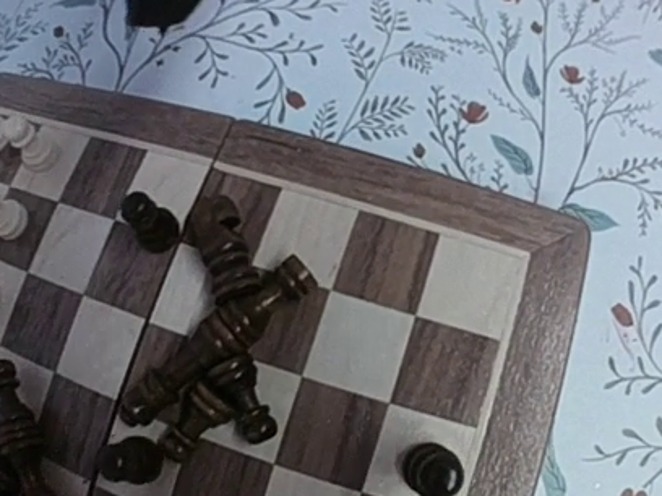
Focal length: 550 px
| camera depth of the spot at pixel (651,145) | 22.4 cm. |
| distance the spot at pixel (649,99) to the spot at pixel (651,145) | 2.7 cm. |
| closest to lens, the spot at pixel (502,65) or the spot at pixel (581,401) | The spot at pixel (581,401). |
